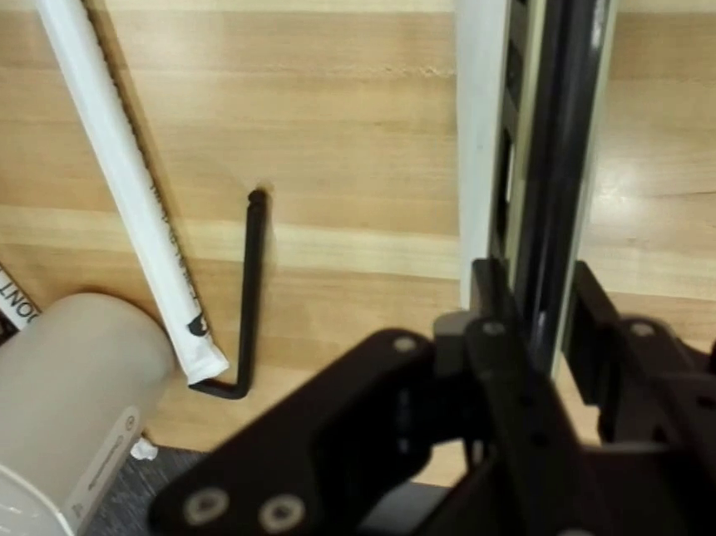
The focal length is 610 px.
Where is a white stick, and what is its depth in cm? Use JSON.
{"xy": [162, 256], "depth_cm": 32.3}
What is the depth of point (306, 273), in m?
0.330
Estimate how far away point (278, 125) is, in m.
0.282
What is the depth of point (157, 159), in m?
0.305
